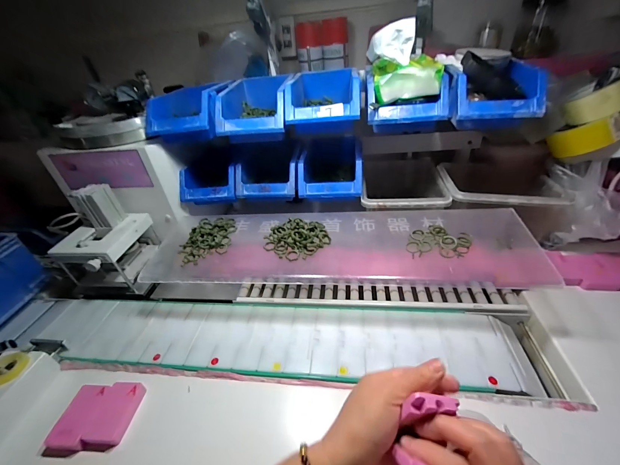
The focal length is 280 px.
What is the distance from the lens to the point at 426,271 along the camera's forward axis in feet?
1.680

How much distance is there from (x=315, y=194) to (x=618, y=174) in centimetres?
51.4

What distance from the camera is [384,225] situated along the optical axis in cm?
48.2

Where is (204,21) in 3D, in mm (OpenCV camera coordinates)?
(-297, -594, 786)

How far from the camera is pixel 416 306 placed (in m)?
0.459

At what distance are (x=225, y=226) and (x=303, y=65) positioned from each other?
485 mm

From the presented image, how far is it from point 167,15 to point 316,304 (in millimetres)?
816

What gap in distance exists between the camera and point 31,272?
1.844 ft

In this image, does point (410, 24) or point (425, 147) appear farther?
point (425, 147)

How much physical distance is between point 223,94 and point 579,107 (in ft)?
1.931

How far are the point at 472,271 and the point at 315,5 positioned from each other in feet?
2.591

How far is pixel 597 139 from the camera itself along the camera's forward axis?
0.448m

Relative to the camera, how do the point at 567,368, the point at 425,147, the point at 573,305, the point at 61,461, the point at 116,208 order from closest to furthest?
the point at 61,461 < the point at 567,368 < the point at 573,305 < the point at 116,208 < the point at 425,147

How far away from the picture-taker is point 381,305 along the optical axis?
47.2cm

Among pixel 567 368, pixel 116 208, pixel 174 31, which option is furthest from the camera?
pixel 174 31

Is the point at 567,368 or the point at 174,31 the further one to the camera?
the point at 174,31

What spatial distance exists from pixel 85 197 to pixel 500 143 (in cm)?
81.3

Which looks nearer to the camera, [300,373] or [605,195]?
[300,373]

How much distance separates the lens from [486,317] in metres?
0.434

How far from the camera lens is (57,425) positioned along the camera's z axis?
1.148 feet

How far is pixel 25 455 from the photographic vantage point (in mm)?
335

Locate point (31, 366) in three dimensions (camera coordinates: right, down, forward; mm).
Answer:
(-397, 190, 398)

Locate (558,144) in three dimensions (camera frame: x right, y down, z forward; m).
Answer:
(0.432, -0.153, 0.486)
